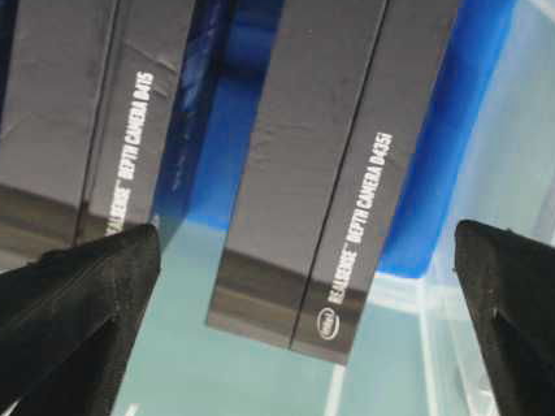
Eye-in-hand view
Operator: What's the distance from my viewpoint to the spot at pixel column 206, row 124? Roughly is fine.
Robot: 36 cm
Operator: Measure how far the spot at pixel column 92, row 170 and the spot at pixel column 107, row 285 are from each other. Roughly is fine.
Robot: 16 cm
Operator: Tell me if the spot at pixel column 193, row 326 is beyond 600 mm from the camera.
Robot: No
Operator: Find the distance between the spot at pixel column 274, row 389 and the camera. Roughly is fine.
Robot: 29 cm
